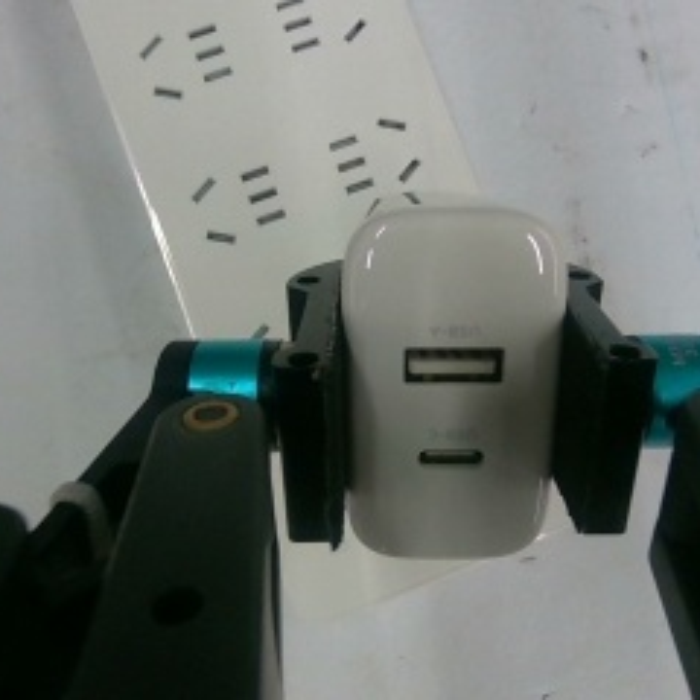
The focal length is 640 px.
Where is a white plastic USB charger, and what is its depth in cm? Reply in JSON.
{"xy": [441, 383], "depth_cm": 9.3}
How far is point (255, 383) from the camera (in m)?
0.08
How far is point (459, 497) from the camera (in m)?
0.10
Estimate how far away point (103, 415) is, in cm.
19.2
